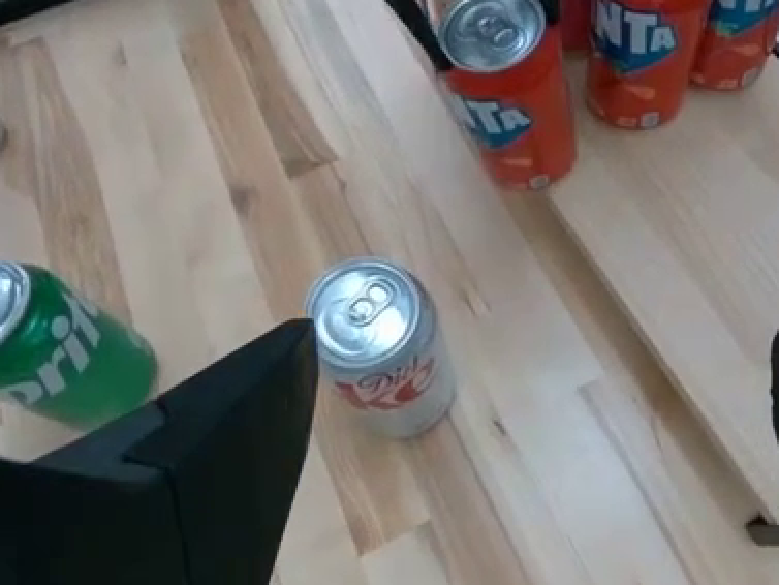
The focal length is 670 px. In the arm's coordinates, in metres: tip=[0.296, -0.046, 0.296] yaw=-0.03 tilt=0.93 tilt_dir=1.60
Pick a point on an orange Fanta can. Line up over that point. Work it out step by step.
Orange Fanta can: at (501, 81)
Spot straight below the gripper: (554, 569)
Offset right in the picture ≈ -0.016 m
Offset up in the picture ≈ 0.204 m
Picture right, in the arm's axes = (cos(yaw), sin(yaw)) = (cos(-0.03), sin(-0.03)) = (1.000, -0.030)
Picture up, in the arm's axes = (-sin(yaw), cos(yaw)) = (0.030, 1.000)
Move = offset right × picture right + offset up × picture up = -0.016 × (1.000, -0.030) + 0.204 × (0.030, 1.000) = (-0.010, 0.204) m
New position = tip + move = (0.296, -0.046) + (-0.010, 0.204) = (0.286, 0.158) m
Length of the move = √((-0.010)² + 0.204²) = 0.204 m
Lined up before moving (within 0.02 m)? 0.204 ≥ 0.02, so no
